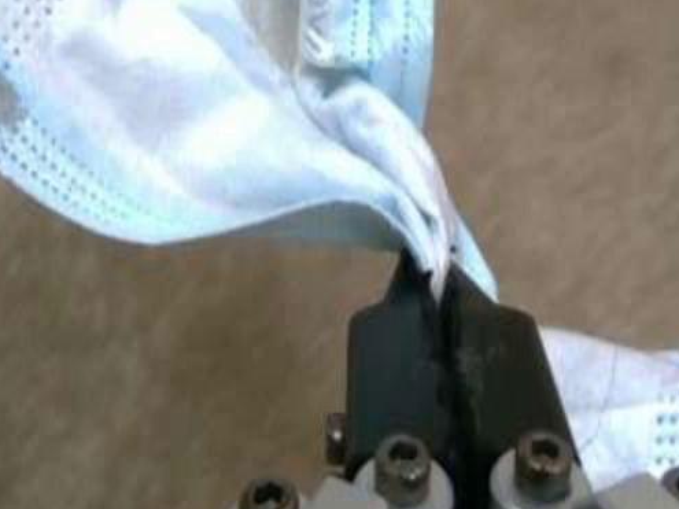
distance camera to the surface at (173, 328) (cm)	20
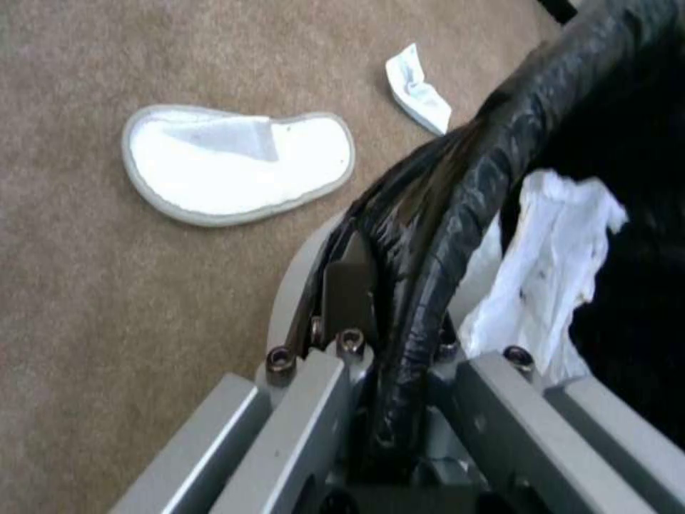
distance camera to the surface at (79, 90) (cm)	34
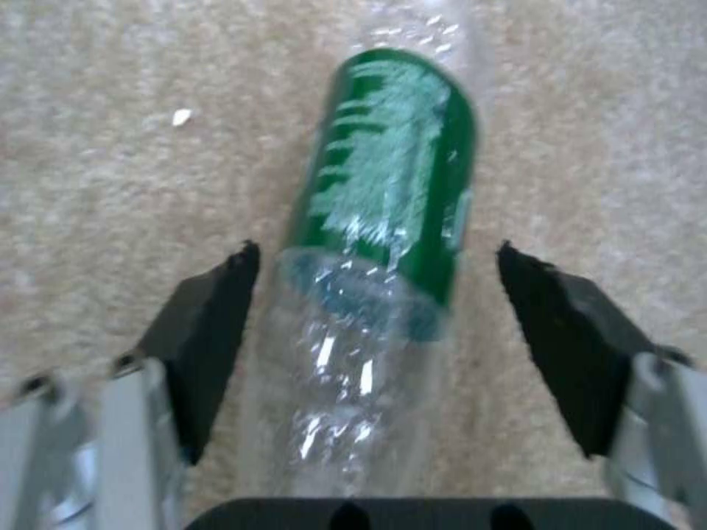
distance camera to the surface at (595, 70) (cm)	21
